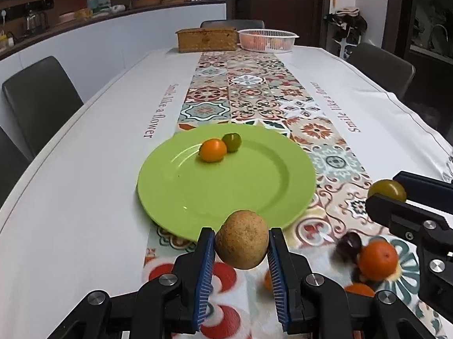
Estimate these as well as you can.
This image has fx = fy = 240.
> Looking at this photo's reflection in a mirror, which side of the picture is the dark plum on, left or right?
left
> If a robot asked for the item further right, in the camera's view, chose wrongly, which did it take, the small orange fruit @ [213, 150] or the dark plum?
the small orange fruit
> In a depth image where larger numbers mean farther from the camera, which would have the smaller value, the round tan-brown fruit @ [242, 244] or the small green fruit @ [233, 142]?
the round tan-brown fruit
